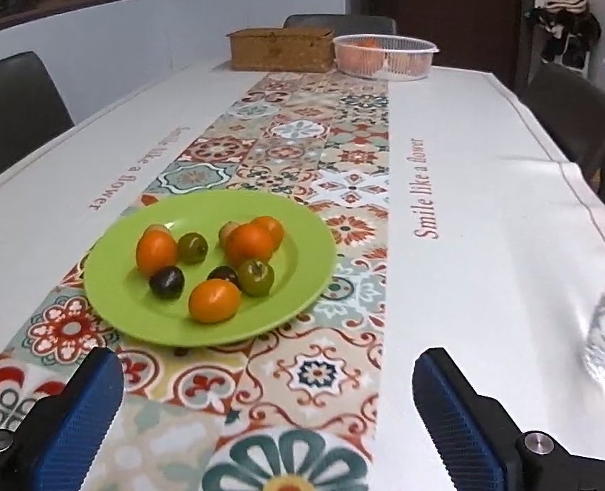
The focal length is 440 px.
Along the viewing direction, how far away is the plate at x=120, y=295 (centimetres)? 32.8 centimetres
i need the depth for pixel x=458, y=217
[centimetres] 44.6 centimetres
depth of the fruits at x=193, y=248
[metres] 0.363 metres
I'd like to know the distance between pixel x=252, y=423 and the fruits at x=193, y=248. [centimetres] 16.6 centimetres
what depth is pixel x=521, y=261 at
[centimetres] 38.3 centimetres
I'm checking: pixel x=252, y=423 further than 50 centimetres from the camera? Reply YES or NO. NO
